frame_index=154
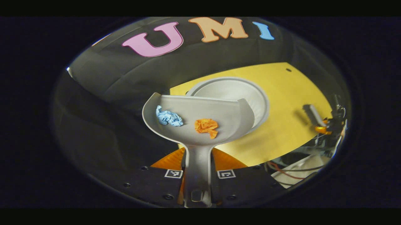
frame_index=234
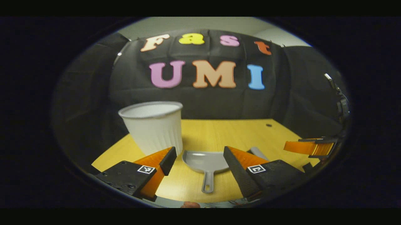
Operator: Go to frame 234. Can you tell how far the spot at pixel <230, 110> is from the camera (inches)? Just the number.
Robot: 26.6
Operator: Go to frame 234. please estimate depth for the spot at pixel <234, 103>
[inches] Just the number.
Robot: 26.0
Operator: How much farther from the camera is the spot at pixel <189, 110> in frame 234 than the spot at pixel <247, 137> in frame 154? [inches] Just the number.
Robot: 13.0
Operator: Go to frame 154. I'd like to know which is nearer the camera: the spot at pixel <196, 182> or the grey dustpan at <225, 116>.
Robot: spot at pixel <196, 182>
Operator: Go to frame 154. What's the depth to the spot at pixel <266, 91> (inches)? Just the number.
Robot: 16.4
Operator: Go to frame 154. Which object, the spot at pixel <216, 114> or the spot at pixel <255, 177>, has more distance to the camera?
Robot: spot at pixel <216, 114>
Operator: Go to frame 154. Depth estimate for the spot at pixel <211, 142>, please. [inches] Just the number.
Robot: 6.2
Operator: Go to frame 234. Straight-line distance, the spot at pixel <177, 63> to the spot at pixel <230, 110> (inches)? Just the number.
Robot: 20.9
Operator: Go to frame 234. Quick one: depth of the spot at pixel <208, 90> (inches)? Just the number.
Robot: 25.5
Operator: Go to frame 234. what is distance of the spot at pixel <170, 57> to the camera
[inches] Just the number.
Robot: 22.9
